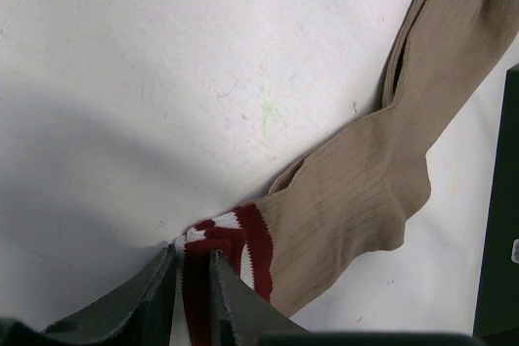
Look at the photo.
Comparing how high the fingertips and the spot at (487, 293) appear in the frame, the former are higher.
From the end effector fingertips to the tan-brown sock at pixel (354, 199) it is 112 mm.
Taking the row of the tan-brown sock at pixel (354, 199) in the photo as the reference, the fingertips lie below it.
